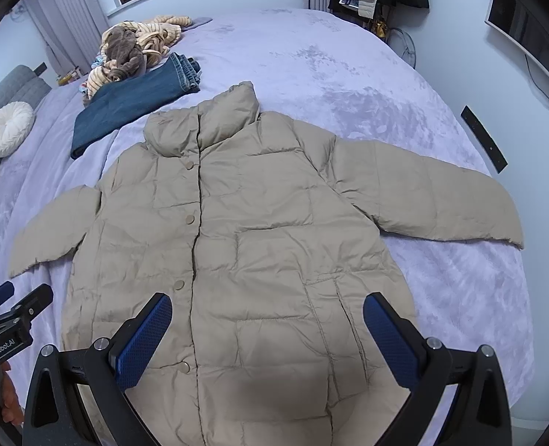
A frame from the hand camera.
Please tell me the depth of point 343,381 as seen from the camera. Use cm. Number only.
19.8
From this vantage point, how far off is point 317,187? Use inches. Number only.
12.5
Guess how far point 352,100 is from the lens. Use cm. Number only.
43.7
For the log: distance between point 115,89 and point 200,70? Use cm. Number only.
28.5
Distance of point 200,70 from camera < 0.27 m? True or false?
False
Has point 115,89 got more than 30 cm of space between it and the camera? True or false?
True
